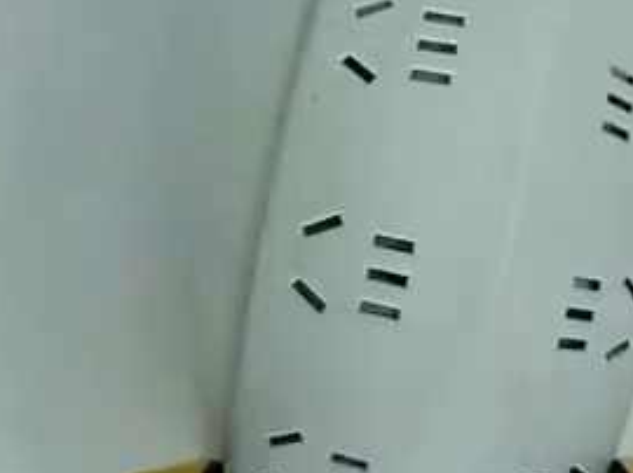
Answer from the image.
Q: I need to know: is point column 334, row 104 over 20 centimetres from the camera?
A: no
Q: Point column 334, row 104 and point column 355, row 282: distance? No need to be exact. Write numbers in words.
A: four centimetres
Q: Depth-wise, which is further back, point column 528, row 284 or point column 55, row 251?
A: point column 55, row 251
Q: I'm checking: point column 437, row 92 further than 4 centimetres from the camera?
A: yes
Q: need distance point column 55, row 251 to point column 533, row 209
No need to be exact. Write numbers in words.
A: thirteen centimetres
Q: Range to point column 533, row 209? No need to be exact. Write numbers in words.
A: nine centimetres
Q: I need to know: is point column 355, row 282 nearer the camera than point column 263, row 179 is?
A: yes
